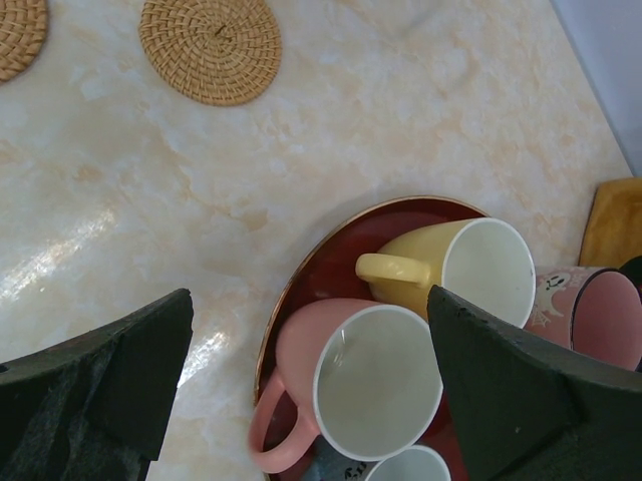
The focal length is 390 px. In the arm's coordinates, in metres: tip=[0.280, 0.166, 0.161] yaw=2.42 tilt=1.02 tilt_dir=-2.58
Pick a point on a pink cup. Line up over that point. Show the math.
Pink cup: pixel (587, 311)
Going straight down, the gripper lands at: (227, 287)
Gap right in the image ≈ 0.253 m
Gap up in the image ≈ -0.018 m
Image right, in the arm's axes = (cos(yaw), sin(yaw)) = (cos(2.42), sin(2.42)) = (-0.751, 0.661)
Image up, in the arm's axes = (-sin(yaw), cos(yaw)) = (-0.661, -0.751)
Move = gap right · image right + gap up · image up = 0.253 · (-0.751, 0.661) + (-0.018) · (-0.661, -0.751) = (-0.178, 0.181) m
New position = tip + move = (0.280, 0.166) + (-0.178, 0.181) = (0.102, 0.347) m
Length of the move = √((-0.178)² + 0.181²) = 0.254 m
Lined up before the move (within 0.02 m)? 0.254 ≥ 0.02, so no
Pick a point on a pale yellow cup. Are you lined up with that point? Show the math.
Pale yellow cup: pixel (477, 258)
Going straight down, the gripper lands at: (227, 287)
Gap right in the image ≈ 0.159 m
Gap up in the image ≈ 0.021 m
Image right, in the arm's axes = (cos(yaw), sin(yaw)) = (cos(2.42), sin(2.42)) = (-0.751, 0.661)
Image up, in the arm's axes = (-sin(yaw), cos(yaw)) = (-0.661, -0.751)
Move = gap right · image right + gap up · image up = 0.159 · (-0.751, 0.661) + 0.021 · (-0.661, -0.751) = (-0.133, 0.089) m
New position = tip + move = (0.280, 0.166) + (-0.133, 0.089) = (0.147, 0.255) m
Length of the move = √((-0.133)² + 0.089²) = 0.160 m
Lined up (within 0.02 m)? 0.160 ≥ 0.02, so no
